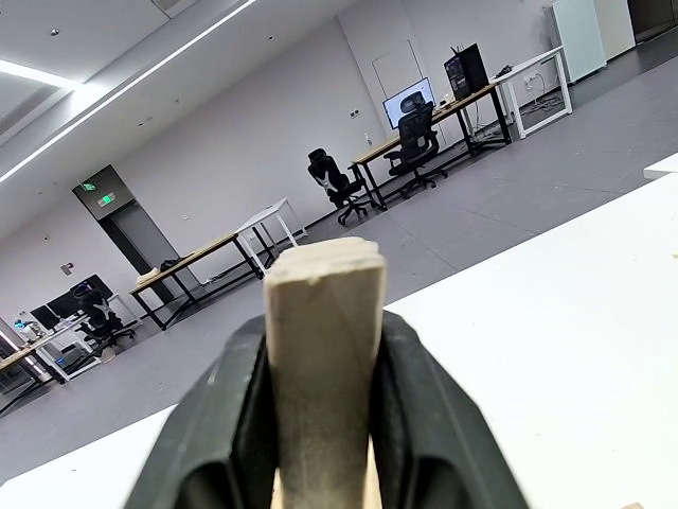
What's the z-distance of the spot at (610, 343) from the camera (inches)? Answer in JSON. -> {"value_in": 10.9}
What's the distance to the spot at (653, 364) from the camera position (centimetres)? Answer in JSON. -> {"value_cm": 24.3}
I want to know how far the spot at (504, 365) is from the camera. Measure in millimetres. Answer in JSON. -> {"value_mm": 313}
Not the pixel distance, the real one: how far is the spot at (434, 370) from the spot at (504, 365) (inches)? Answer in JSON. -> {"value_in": 11.7}
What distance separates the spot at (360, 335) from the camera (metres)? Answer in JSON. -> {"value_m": 0.066}
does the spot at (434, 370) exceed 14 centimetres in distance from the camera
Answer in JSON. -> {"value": false}
